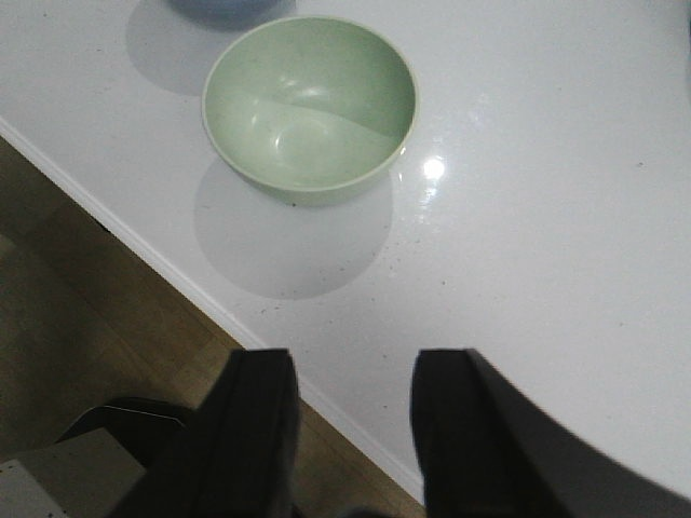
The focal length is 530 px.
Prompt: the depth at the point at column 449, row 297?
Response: 337 millimetres.

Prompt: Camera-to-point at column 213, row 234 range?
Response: 355 millimetres.

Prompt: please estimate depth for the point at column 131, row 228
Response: 357 millimetres.

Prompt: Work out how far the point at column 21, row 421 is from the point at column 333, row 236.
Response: 1000 millimetres.

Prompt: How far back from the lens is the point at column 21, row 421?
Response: 1052 millimetres.

